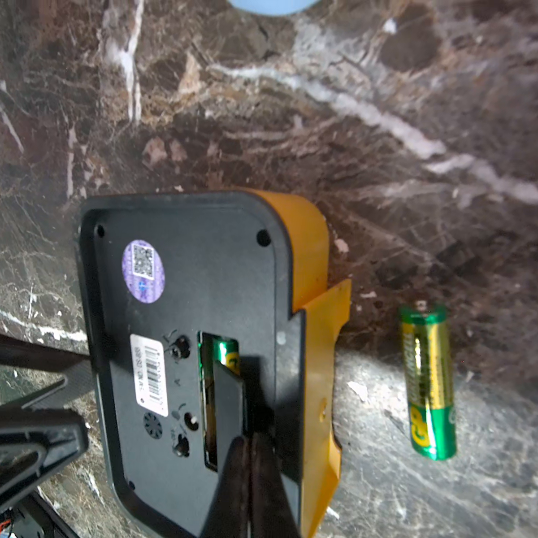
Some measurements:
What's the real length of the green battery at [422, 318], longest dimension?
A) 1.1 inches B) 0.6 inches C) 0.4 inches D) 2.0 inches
D
